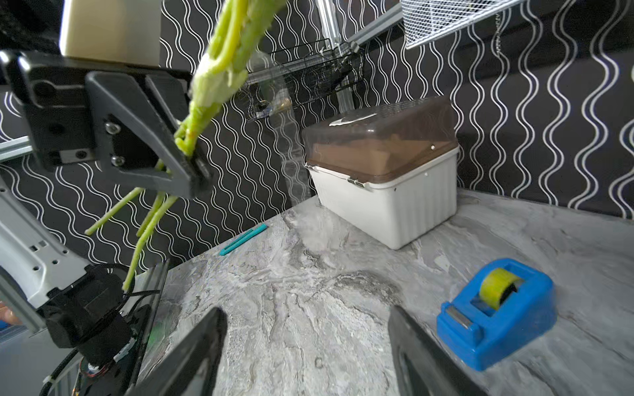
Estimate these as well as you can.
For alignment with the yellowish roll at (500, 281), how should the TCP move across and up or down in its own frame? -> right 20.2 centimeters, then down 9.3 centimeters
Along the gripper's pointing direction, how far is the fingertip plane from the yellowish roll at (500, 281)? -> about 10.9 centimeters
